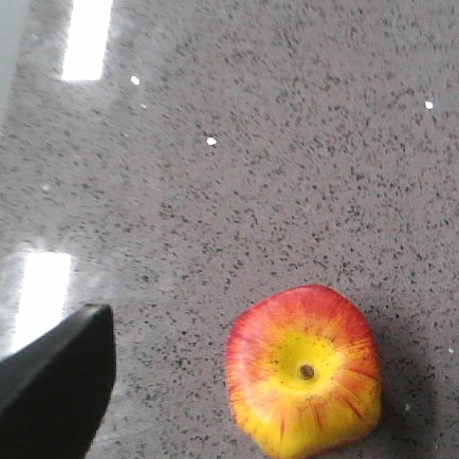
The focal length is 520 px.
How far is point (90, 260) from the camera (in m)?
0.293
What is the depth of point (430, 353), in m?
0.269
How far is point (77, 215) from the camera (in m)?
0.304
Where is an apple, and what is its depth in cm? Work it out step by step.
Pixel: (303, 363)
Edge pixels: (276, 295), (327, 450)
Span in the image = √((327 − 276)² + (450 − 295)²) = 163 px
Real span ≈ 6.2 cm
Depth = focal length × real span / span in the image = 520 × 6.2 / 163 = 19.8 cm
